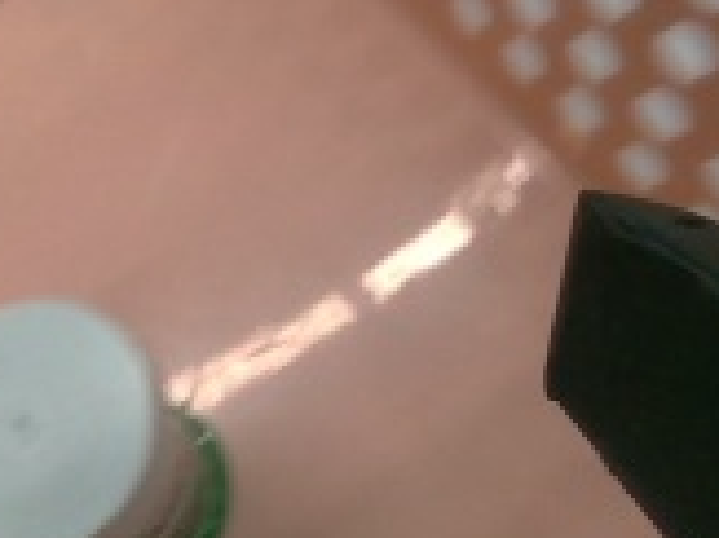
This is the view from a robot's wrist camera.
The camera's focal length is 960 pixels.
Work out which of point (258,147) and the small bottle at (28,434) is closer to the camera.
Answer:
The small bottle at (28,434), it seems.
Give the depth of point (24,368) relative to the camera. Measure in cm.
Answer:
Maybe 13.7 cm.
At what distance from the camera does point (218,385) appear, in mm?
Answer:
It's about 190 mm away.
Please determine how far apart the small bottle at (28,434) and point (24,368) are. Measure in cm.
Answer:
Roughly 1.0 cm.
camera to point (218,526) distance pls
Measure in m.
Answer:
It's roughly 0.179 m from the lens.
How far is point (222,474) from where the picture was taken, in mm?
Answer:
183 mm, roughly.
